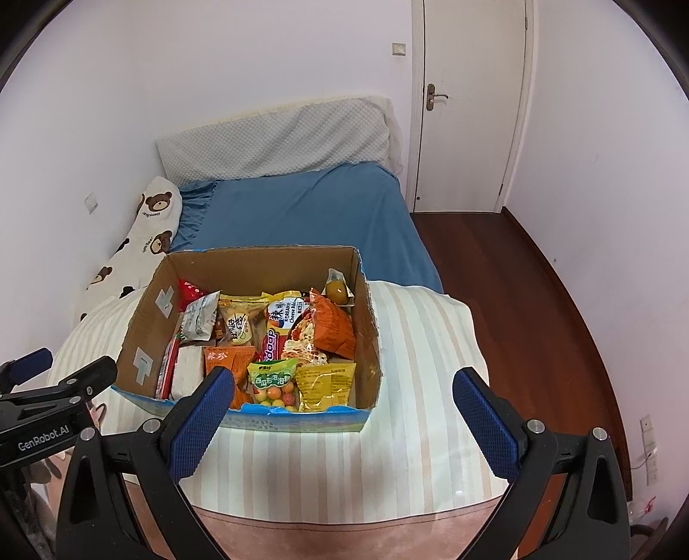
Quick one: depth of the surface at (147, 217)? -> 1092 mm
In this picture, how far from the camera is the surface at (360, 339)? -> 347 mm
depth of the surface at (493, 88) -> 1169 mm
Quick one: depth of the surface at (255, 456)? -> 284 mm
